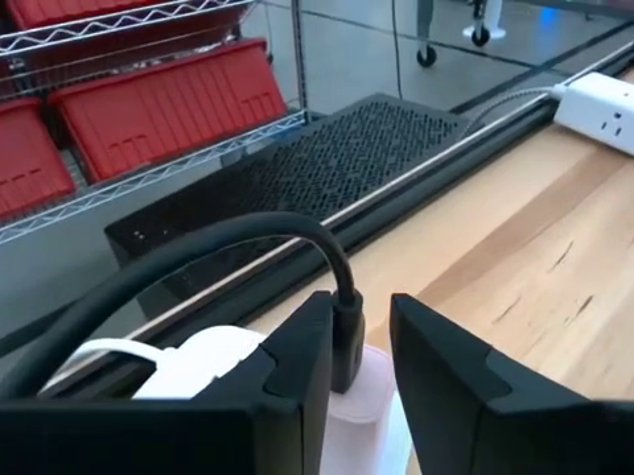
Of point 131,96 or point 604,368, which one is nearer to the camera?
point 604,368

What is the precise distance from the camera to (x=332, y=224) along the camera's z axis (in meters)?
0.291

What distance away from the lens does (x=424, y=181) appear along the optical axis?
12.71 inches

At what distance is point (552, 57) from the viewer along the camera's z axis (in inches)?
96.13

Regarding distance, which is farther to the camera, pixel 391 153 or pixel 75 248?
pixel 75 248

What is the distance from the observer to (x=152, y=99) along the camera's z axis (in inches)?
41.26

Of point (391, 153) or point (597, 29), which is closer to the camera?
point (391, 153)

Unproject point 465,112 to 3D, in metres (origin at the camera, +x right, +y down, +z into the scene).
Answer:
(0.684, -0.574, 1.957)

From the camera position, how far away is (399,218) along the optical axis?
1.028 ft

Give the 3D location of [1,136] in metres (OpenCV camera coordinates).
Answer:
(-0.654, -0.210, 0.896)

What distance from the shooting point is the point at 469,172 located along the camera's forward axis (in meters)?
0.354

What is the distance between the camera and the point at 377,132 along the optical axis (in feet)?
2.447

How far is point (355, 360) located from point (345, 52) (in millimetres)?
2886

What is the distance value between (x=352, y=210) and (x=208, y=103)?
92.8cm

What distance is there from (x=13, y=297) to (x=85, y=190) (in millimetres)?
570

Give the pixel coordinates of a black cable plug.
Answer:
[349, 329]

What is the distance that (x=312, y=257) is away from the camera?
0.271 metres

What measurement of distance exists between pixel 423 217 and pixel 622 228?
13.9 centimetres
